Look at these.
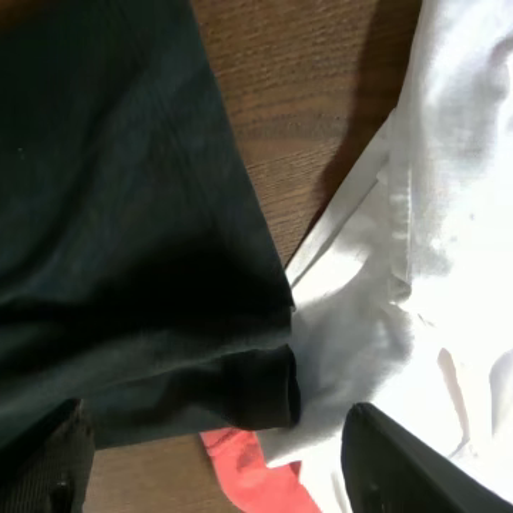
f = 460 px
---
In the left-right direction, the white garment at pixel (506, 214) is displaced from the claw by 11.2 centimeters to the right.
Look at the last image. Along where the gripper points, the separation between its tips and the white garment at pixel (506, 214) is 9.7 centimeters.
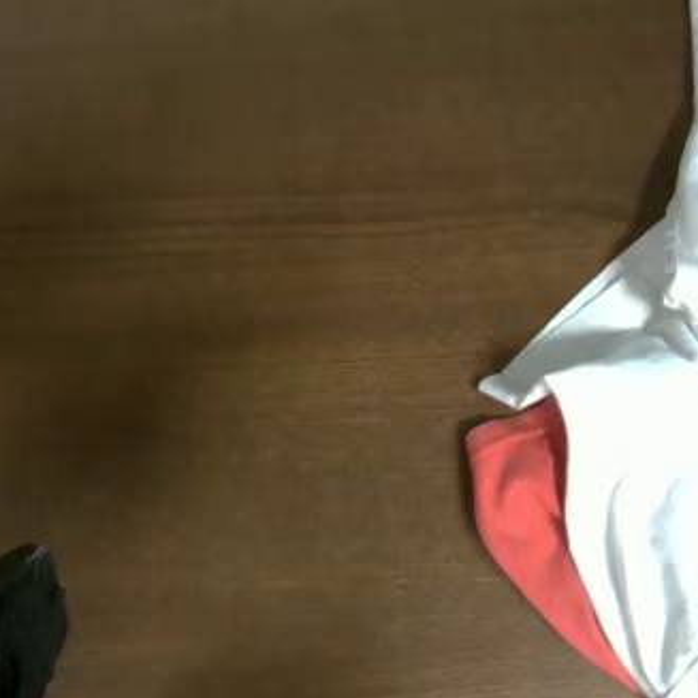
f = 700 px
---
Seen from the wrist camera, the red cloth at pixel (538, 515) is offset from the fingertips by 6.8 centimeters to the right.
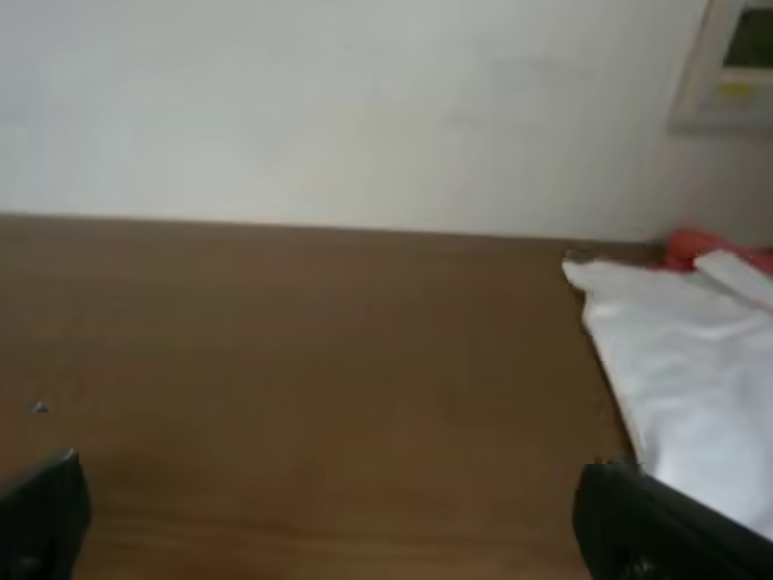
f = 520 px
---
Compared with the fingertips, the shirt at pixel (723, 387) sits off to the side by 28.1 centimeters to the right.
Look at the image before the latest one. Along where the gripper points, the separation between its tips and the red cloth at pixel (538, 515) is 17.7 centimeters.
